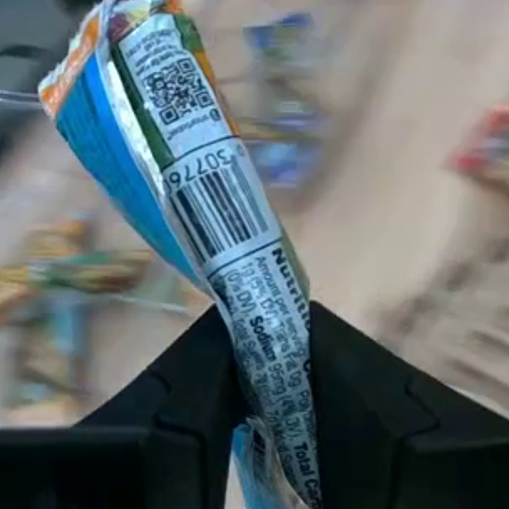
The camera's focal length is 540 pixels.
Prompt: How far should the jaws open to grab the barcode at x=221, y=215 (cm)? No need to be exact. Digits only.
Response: 1

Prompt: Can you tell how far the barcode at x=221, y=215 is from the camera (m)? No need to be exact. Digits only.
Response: 0.09

